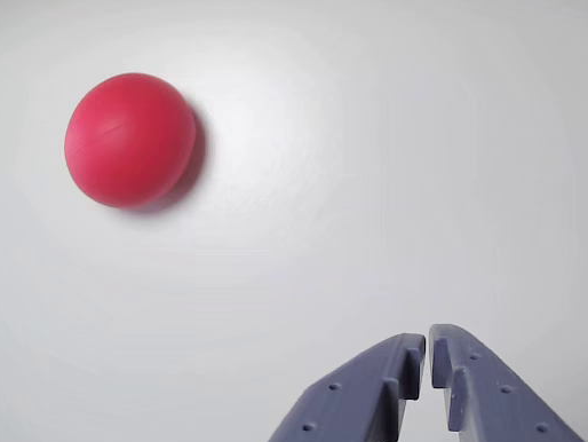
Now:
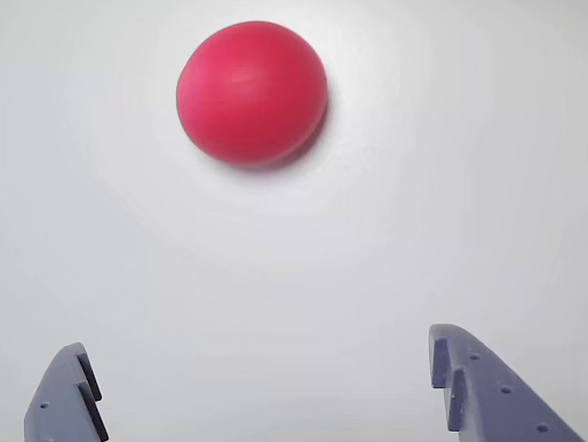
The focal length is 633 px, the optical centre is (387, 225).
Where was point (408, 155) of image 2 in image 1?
[284, 173]
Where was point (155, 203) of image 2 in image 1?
[70, 257]
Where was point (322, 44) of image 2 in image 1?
[193, 86]
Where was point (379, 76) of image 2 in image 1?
[247, 106]
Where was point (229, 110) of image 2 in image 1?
[105, 157]
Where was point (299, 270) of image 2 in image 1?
[201, 299]
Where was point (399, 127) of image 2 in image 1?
[272, 150]
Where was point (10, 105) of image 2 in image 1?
out of view
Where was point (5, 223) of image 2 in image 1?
out of view
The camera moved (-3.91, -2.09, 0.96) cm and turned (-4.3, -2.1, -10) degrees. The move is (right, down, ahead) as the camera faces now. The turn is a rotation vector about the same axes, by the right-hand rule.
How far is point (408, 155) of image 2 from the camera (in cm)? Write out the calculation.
In image 1: (284, 173)
Lens distortion: small
Without the rotation = (284, 173) rotated by (4.3, 2.1, 10) degrees = (321, 110)
Shift in x = 321 − 408 = -87 px
Pixels from centre = 321 − 387 = -66 px
Depth = (focal length × move right − pixels from centre × move ahead) / shift = (633 × (-3.91) − (-66) × 0.96) / (-87) = (-2475.03 − (-63.36)) / (-87) = -2411.67 / (-87) = 27.7 cm
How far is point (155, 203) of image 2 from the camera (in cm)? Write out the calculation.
In image 1: (70, 257)
Lens distortion: too large to triangulate
Depth by eye ≈ 26.8 cm
